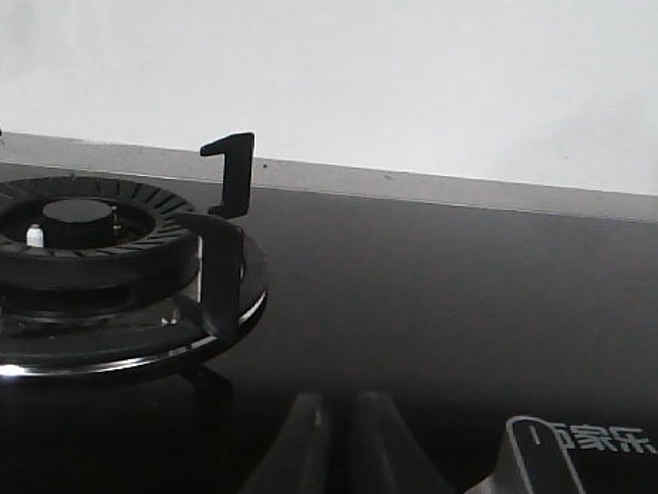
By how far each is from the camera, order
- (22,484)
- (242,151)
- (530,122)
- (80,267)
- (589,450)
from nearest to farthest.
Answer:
(22,484) → (589,450) → (80,267) → (242,151) → (530,122)

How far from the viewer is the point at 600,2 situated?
1.838 ft

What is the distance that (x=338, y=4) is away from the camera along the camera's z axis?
55.5 cm

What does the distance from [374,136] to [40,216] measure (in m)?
0.317

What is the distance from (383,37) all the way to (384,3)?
2.6 centimetres

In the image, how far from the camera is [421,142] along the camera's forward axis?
1.973ft

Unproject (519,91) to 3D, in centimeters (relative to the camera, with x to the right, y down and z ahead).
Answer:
(16.0, -13.1, 58.7)

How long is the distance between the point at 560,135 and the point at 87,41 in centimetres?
39.9

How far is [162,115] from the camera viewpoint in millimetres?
587

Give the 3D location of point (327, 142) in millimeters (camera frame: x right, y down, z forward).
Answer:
(-1, -89, 599)

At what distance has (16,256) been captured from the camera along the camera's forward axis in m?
0.286

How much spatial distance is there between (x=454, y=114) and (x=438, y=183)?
61mm

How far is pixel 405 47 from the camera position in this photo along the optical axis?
57.0 centimetres

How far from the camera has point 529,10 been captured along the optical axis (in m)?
0.561

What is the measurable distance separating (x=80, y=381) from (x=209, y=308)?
5.5 cm

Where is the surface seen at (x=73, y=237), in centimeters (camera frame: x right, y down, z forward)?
(-11.5, -0.4, 31.8)

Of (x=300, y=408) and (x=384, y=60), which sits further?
(x=384, y=60)

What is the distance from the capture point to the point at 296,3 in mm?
553

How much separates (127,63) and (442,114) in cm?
26.2

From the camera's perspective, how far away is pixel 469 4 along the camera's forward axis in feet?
1.832

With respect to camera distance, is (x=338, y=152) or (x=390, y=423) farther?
(x=338, y=152)

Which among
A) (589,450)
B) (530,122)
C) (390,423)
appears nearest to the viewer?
(390,423)

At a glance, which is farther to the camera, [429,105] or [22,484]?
[429,105]
